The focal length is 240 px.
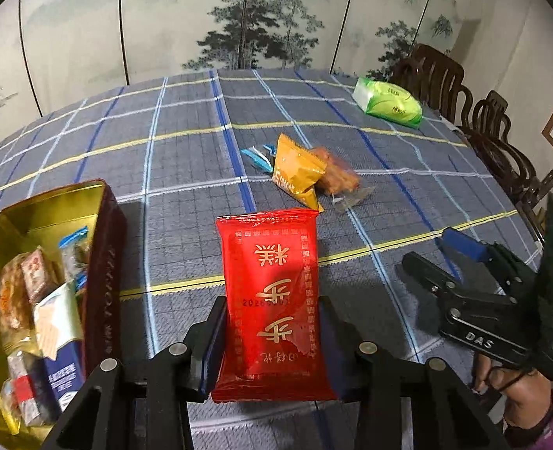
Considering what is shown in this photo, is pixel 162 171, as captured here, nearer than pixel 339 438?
No

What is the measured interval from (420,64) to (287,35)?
0.806 meters

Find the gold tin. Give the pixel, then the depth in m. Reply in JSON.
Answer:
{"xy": [107, 225], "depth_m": 0.158}

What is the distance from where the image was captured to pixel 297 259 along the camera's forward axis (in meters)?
0.116

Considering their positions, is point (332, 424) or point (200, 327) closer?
point (200, 327)

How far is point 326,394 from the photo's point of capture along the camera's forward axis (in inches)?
3.45

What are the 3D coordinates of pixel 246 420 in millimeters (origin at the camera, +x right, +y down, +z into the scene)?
(-20, 131, 123)

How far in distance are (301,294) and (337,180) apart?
16.5 centimetres

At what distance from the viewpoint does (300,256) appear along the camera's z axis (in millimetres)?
117

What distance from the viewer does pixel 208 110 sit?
343 mm

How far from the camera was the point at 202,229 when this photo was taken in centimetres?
21.0

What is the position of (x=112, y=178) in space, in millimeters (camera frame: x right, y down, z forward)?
(-195, -59, 235)

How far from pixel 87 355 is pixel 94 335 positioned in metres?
0.017

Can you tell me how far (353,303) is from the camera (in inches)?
7.36

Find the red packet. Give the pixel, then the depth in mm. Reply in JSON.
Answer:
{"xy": [271, 289], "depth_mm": 109}

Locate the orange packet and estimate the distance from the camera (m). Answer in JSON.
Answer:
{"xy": [296, 170], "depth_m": 0.223}

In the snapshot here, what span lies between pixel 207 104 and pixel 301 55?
34.24 inches

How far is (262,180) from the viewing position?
257 mm

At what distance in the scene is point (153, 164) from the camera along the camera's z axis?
256 mm

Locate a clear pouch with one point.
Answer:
(340, 174)

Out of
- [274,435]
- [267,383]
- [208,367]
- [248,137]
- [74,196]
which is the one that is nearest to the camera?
[208,367]

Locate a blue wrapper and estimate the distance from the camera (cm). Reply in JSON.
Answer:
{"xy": [257, 157], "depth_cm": 25.0}
